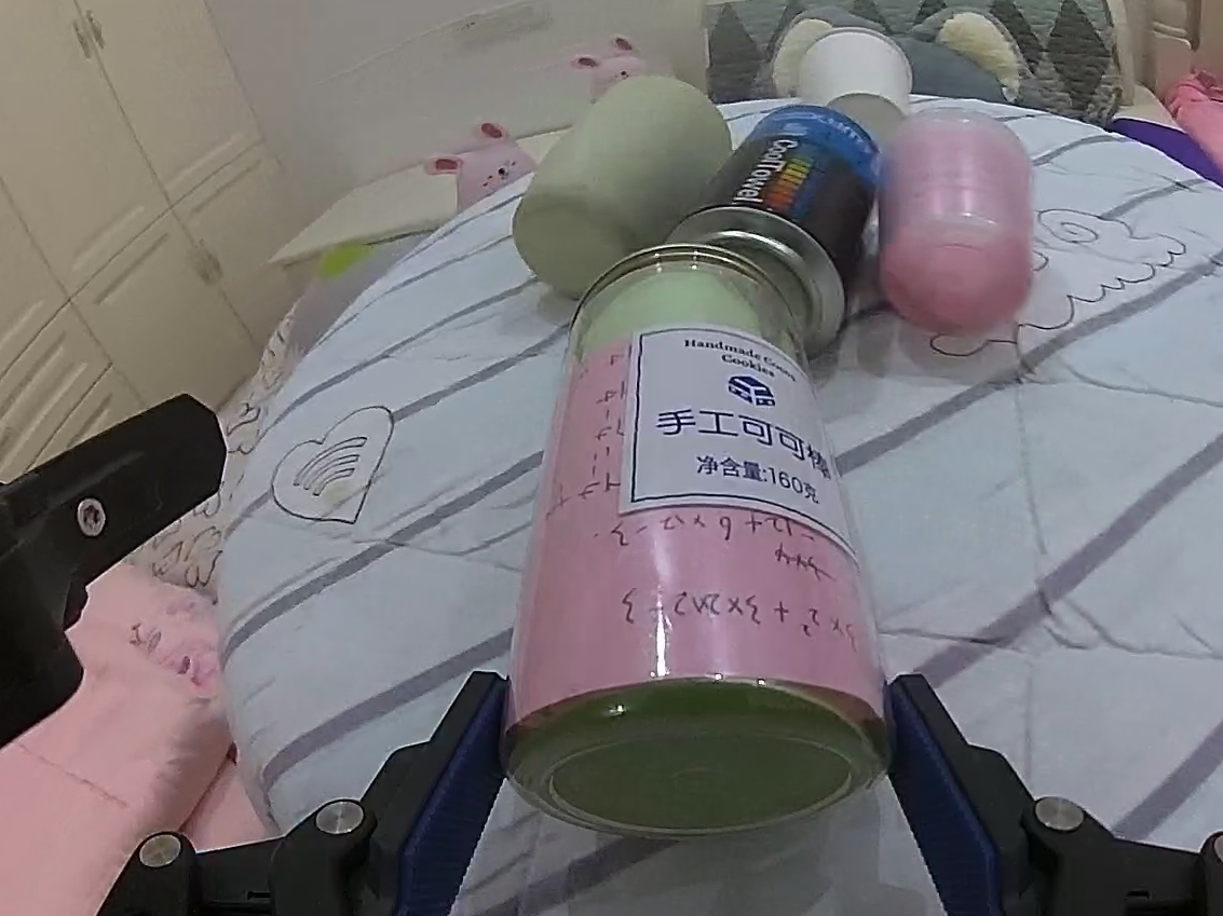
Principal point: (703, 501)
**Question:** so where's the jar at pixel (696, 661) relative to the camera? x, y, z please, in centimetres, axes x right, y down, z forward.
**Answer:** [0.0, 1.9, 8.6]

**Question:** Where in 3D space is the pink cup, relative to the camera? Use the camera axes x right, y down, z forward and give the answer in centimetres.
**Answer:** [8.7, -11.5, 18.9]

